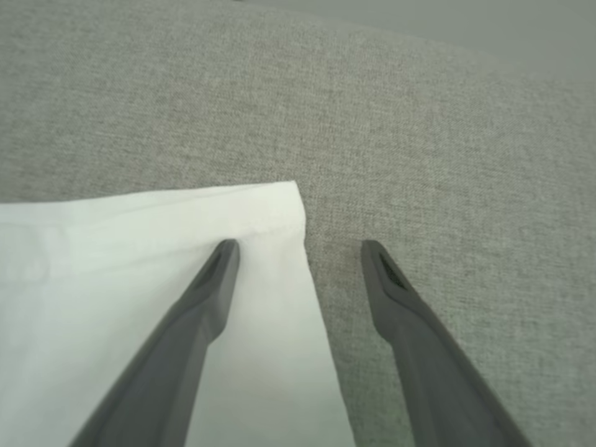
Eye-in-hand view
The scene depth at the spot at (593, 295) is 12.0 cm.
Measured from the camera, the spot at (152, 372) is 6.2 cm away.
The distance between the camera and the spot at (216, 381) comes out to 8.9 cm.
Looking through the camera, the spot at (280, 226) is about 10.6 cm away.
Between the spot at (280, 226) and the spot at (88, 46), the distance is 10.9 cm.
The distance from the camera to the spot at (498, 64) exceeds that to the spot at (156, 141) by 4.9 cm.
